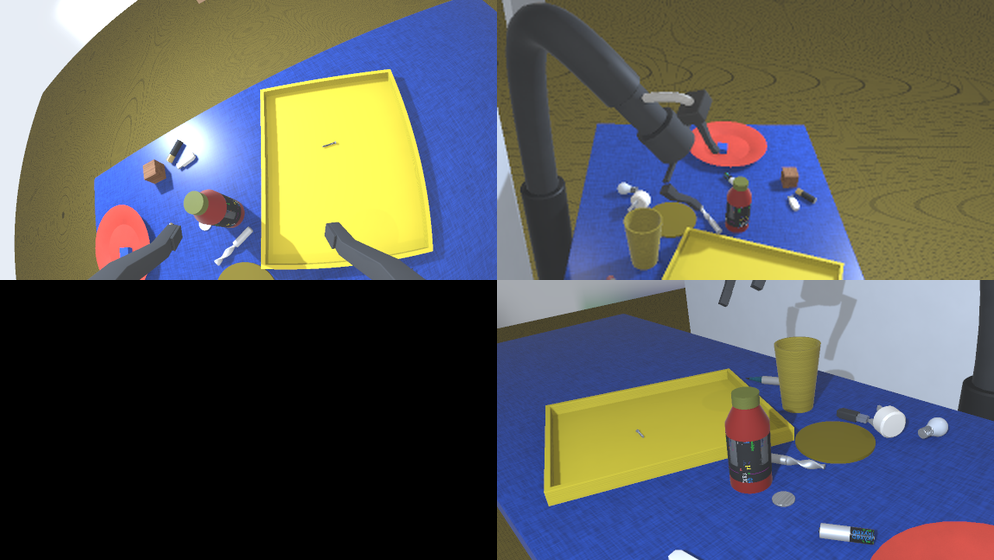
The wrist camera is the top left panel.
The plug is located 305 millimeters from the end effector's fingertips.
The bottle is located 136 millimeters from the end effector's fingertips.
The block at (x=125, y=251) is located 388 millimeters from the end effector's fingertips.
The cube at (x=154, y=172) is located 326 millimeters from the end effector's fingertips.
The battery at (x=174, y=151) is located 336 millimeters from the end effector's fingertips.
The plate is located 426 millimeters from the end effector's fingertips.
